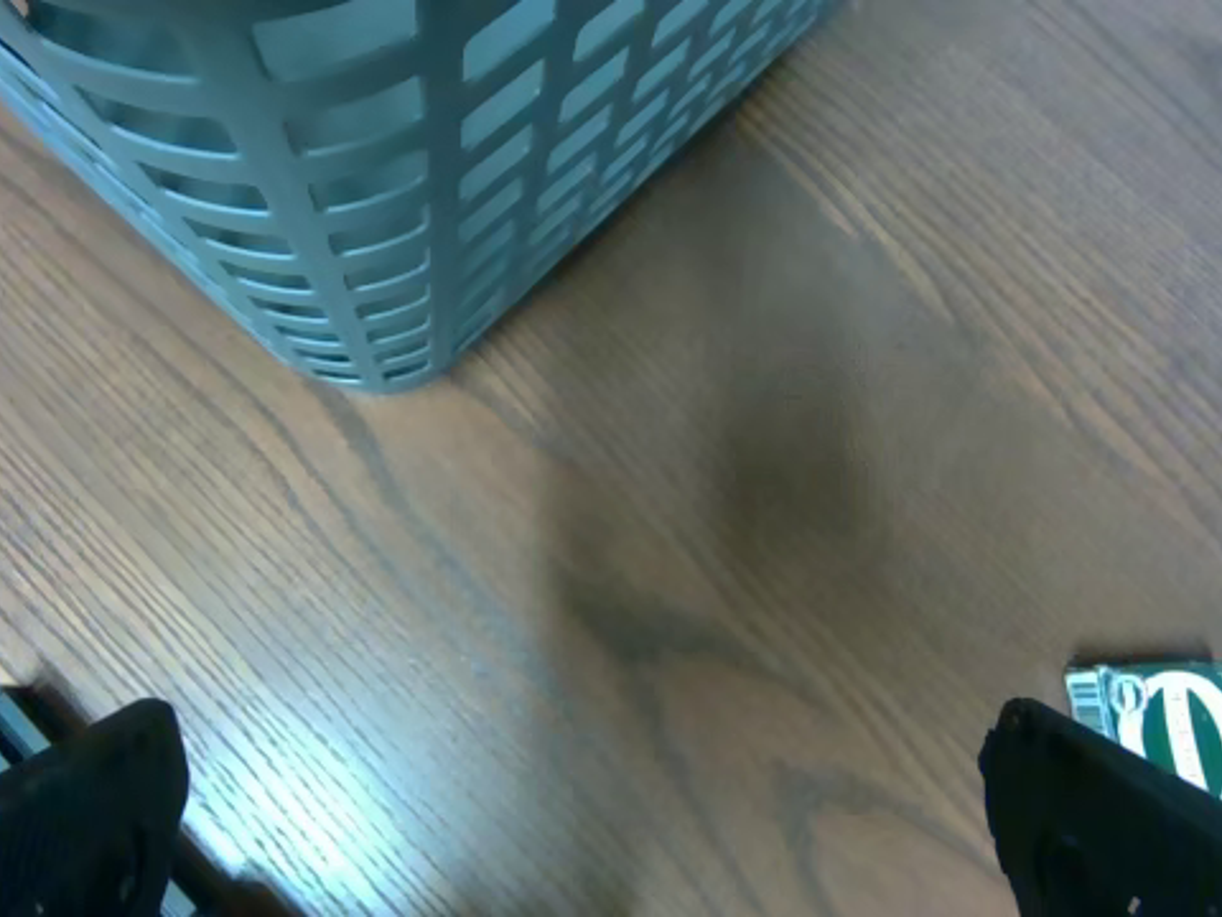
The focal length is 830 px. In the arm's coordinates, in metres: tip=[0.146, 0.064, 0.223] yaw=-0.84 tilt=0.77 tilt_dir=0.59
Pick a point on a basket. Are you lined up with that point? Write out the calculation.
Basket: at (360, 154)
Going straight down, the gripper lands at: (492, 730)
Gap right in the image ≈ -0.038 m
Gap up in the image ≈ 0.113 m
Image right, in the arm's axes = (cos(yaw), sin(yaw)) = (cos(-0.84), sin(-0.84)) = (0.667, -0.745)
Image up, in the arm's axes = (-sin(yaw), cos(yaw)) = (0.745, 0.667)
Move = gap right * image right + gap up * image up = -0.038 * (0.667, -0.745) + 0.113 * (0.745, 0.667) = (0.059, 0.104) m
Target = tip + move = (0.146, 0.064) + (0.059, 0.104) = (0.205, 0.168) m
Distance to move = sqrt(0.059^2 + 0.104^2) = 0.120 m
Lined up (within 0.02 m)? 0.120 >= 0.02, so no
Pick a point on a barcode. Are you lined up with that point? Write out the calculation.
Barcode: at (1085, 686)
Going straight down, the gripper lands at: (492, 730)
Gap right in the image ≈ 0.247 m
Gap up in the image ≈ 0.018 m
Image right, in the arm's axes = (cos(yaw), sin(yaw)) = (cos(-0.84), sin(-0.84)) = (0.667, -0.745)
Image up, in the arm's axes = (-sin(yaw), cos(yaw)) = (0.745, 0.667)
Move = gap right * image right + gap up * image up = 0.247 * (0.667, -0.745) + 0.018 * (0.745, 0.667) = (0.178, -0.172) m
Target = tip + move = (0.146, 0.064) + (0.178, -0.172) = (0.324, -0.108) m
Distance to move = sqrt(0.178^2 + (-0.172)^2) = 0.248 m
Lined up (within 0.02 m)? 0.248 >= 0.02, so no
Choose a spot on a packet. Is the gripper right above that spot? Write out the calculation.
Packet: at (1169, 709)
Going straight down, the gripper lands at: (492, 730)
Gap right in the image ≈ 0.268 m
Gap up in the image ≈ 0.008 m
Image right, in the arm's axes = (cos(yaw), sin(yaw)) = (cos(-0.84), sin(-0.84)) = (0.667, -0.745)
Image up, in the arm's axes = (-sin(yaw), cos(yaw)) = (0.745, 0.667)
Move = gap right * image right + gap up * image up = 0.268 * (0.667, -0.745) + 0.008 * (0.745, 0.667) = (0.185, -0.194) m
Target = tip + move = (0.146, 0.064) + (0.185, -0.194) = (0.331, -0.130) m
Distance to move = sqrt(0.185^2 + (-0.194)^2) = 0.268 m
Lined up (within 0.02 m)? 0.268 >= 0.02, so no
